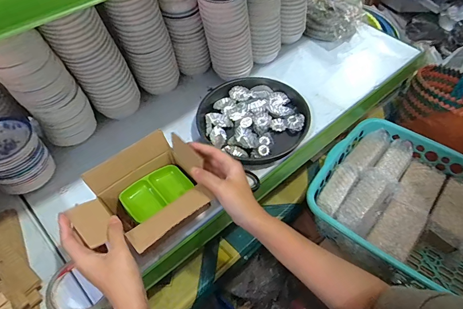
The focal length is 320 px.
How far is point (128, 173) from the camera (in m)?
0.426
